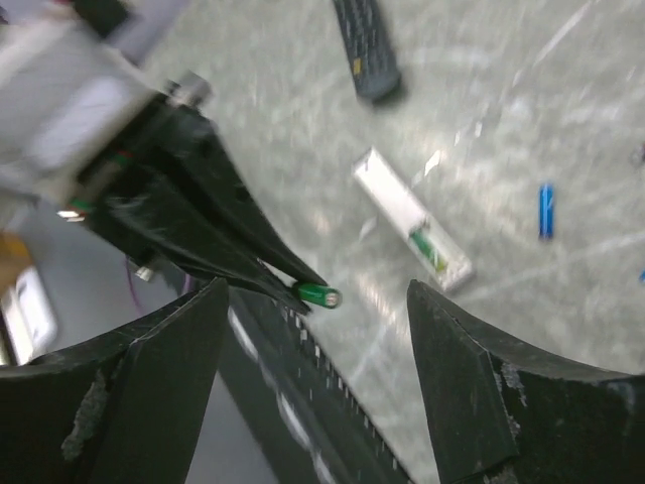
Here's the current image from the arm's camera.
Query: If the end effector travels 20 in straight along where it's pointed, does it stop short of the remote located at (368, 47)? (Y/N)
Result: N
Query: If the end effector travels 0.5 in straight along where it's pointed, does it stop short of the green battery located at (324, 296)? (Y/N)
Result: Y
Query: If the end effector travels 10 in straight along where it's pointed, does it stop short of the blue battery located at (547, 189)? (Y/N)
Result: N
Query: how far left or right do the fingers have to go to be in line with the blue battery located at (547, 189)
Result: 18.3 cm to the right
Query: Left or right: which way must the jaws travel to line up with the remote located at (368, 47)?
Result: Right
